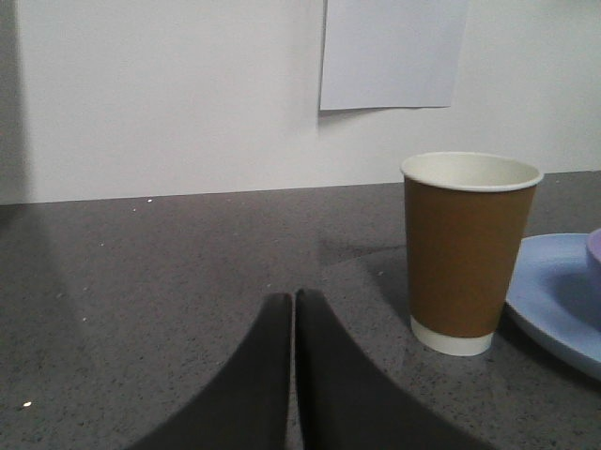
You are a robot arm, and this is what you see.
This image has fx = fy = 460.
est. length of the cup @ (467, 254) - 143mm
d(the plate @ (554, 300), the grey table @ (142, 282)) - 339mm
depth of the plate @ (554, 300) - 365mm
